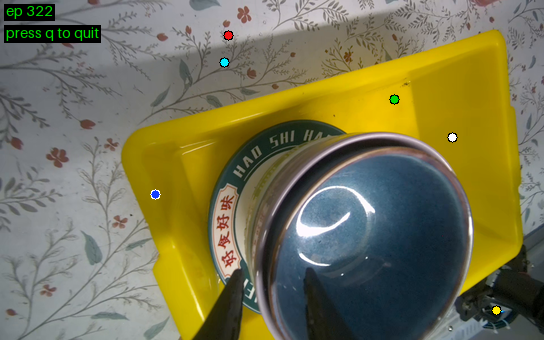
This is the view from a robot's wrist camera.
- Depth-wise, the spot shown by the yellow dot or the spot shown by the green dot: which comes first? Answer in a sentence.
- The closer one is the spot shown by the green dot.
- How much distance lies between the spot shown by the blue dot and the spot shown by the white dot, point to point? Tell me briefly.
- About 34.7 centimeters apart.
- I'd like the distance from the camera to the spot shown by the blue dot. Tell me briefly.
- About 12.2 centimeters.
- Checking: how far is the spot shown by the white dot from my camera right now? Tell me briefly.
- That's 25.6 centimeters.
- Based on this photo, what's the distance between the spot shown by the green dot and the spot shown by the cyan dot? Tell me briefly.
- ~24.0 centimeters
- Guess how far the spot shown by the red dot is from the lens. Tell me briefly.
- That's 21.6 centimeters.
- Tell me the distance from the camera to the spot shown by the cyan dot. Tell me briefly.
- 21.7 centimeters or so.
